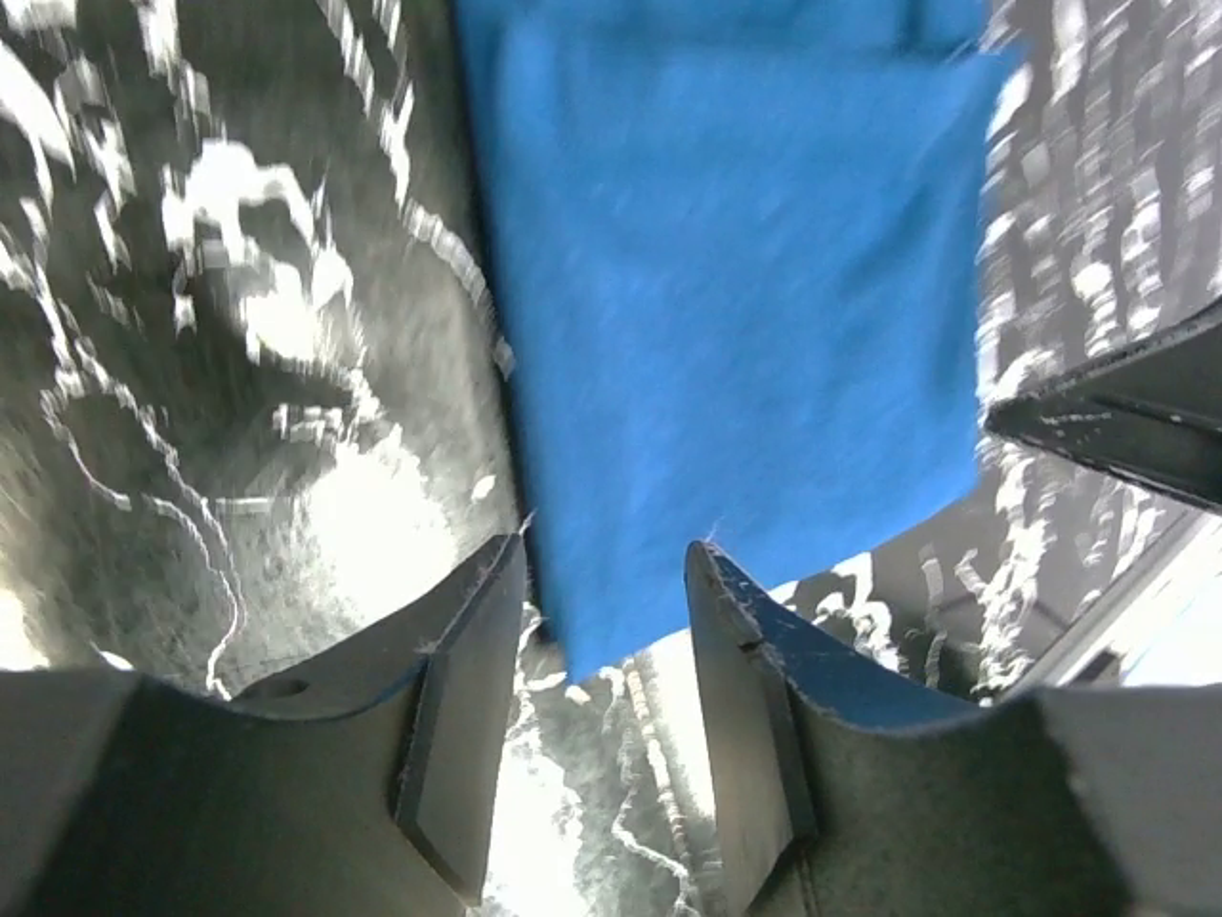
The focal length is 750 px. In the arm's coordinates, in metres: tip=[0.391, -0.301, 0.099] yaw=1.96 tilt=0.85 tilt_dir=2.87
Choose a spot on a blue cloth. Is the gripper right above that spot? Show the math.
Blue cloth: pixel (732, 190)
Spot straight below the gripper: (441, 476)
Gap right in the image ≈ 0.095 m
Gap up in the image ≈ 0.086 m
Image right, in the arm's axes = (cos(yaw), sin(yaw)) = (cos(1.96), sin(1.96)) = (-0.379, 0.925)
Image up, in the arm's axes = (-sin(yaw), cos(yaw)) = (-0.925, -0.379)
Move = gap right × image right + gap up × image up = 0.095 × (-0.379, 0.925) + 0.086 × (-0.925, -0.379) = (-0.116, 0.055) m
New position = tip + move = (0.391, -0.301) + (-0.116, 0.055) = (0.275, -0.246) m
Length of the move = √((-0.116)² + 0.055²) = 0.128 m
Lined up (within 0.02 m)? 0.128 ≥ 0.02, so no
